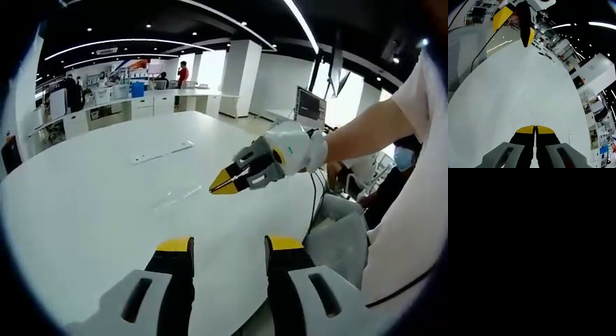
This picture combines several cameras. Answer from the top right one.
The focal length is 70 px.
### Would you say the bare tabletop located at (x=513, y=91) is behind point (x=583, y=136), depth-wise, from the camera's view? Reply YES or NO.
NO

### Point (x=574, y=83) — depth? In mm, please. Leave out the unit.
2541

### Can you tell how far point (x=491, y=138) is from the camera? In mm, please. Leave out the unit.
133

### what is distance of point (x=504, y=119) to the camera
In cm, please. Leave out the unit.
19.4

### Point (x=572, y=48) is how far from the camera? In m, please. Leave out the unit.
4.987

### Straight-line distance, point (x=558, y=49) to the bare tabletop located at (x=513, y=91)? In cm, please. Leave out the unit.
645.1

